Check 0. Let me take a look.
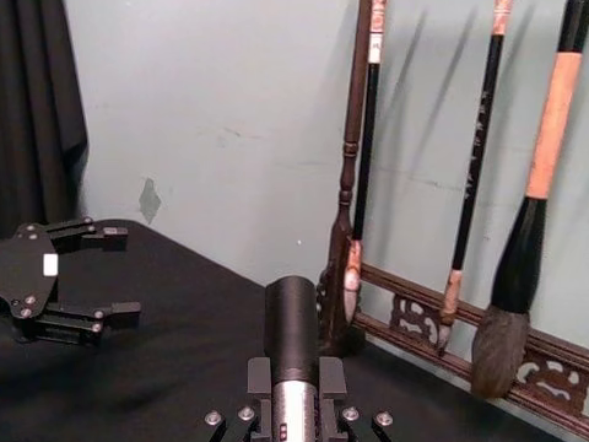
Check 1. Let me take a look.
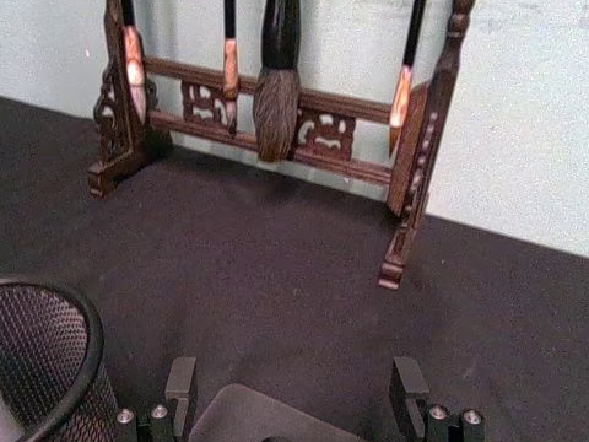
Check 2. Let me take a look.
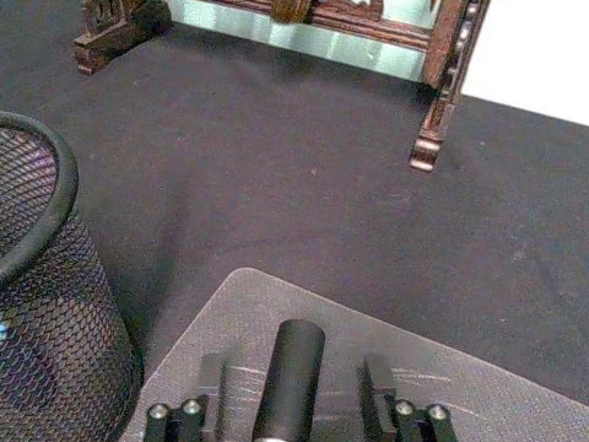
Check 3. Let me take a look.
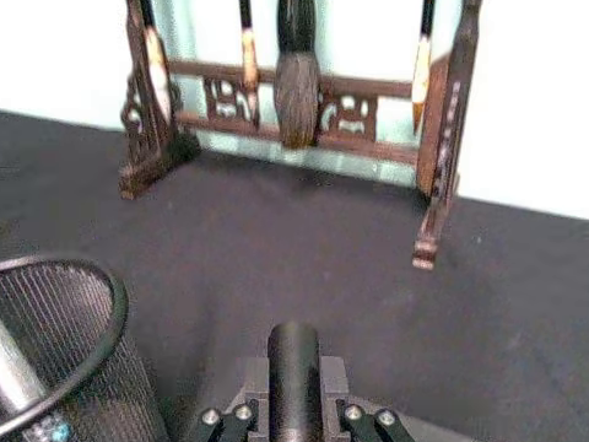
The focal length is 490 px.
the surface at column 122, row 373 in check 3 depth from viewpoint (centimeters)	16
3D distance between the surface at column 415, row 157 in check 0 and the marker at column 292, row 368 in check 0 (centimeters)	31
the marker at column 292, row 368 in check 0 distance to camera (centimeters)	15
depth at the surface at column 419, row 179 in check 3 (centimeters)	33
